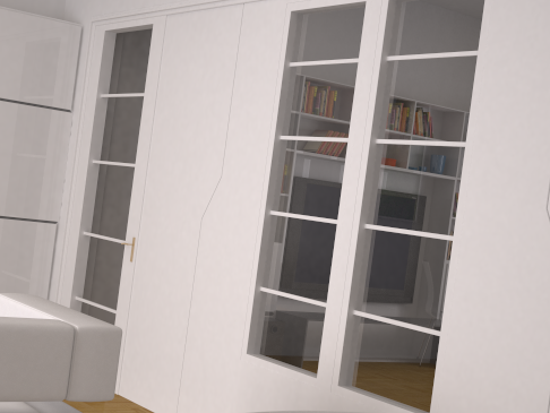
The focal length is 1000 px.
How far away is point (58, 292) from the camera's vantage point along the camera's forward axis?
723 centimetres

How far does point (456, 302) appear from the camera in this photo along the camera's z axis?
4.20 meters

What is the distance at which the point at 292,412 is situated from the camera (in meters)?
2.07

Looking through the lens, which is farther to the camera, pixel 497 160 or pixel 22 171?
pixel 22 171

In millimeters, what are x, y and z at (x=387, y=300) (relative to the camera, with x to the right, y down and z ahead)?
(513, 429, 4597)

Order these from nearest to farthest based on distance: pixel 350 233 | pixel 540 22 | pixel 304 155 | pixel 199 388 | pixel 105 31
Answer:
1. pixel 540 22
2. pixel 350 233
3. pixel 304 155
4. pixel 199 388
5. pixel 105 31

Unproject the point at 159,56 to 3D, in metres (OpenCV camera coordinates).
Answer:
(-0.74, -0.97, 6.42)

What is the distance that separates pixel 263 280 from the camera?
5.37 metres

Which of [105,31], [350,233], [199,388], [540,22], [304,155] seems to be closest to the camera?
[540,22]

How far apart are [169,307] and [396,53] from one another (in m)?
2.21

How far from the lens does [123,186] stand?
296 inches

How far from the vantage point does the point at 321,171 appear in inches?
200

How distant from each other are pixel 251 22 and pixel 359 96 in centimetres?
109

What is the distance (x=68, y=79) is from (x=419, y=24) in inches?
138

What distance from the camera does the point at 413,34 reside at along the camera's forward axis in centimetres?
464

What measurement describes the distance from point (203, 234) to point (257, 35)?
3.87ft

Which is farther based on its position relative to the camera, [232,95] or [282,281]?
[232,95]

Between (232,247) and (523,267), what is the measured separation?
201cm

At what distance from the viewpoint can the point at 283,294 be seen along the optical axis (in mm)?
5207

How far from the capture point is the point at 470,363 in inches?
162

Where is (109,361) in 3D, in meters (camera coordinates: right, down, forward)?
(-0.57, 0.54, 3.45)

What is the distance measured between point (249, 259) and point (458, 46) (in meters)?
1.69

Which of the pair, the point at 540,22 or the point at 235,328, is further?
the point at 235,328
